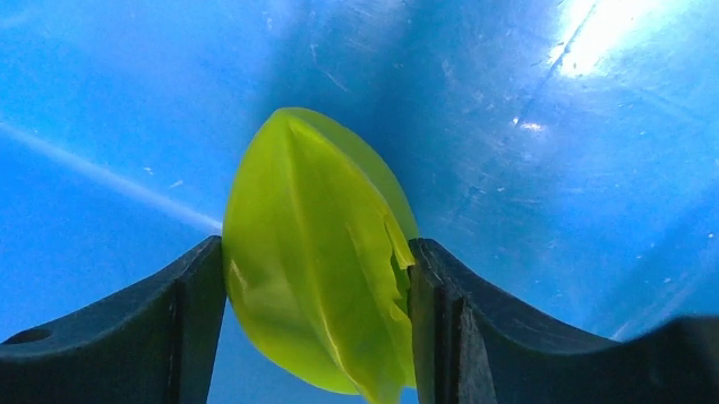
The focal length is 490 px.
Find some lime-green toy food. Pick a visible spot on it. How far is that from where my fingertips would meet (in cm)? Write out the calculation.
Where the fingertips would meet: at (318, 248), depth ≈ 14.9 cm
Lime-green toy food: at (319, 231), depth ≈ 13.2 cm
Forward = object depth - fingertip depth = 13.2 - 14.9 = -1.7 cm
Right of the fingertips ≈ 0.1 cm
Down from the fingertips ≈ -0.7 cm
Total distance = sqrt(forward^2 + right^2 + down^2) = sqrt((-1.7)^2 + 0.1^2 + (-0.7)^2) = 1.8 cm
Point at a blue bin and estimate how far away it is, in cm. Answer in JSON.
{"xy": [566, 59], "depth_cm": 15.2}
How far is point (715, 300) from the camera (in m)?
0.172
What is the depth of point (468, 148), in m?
0.172
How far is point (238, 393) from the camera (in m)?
0.167
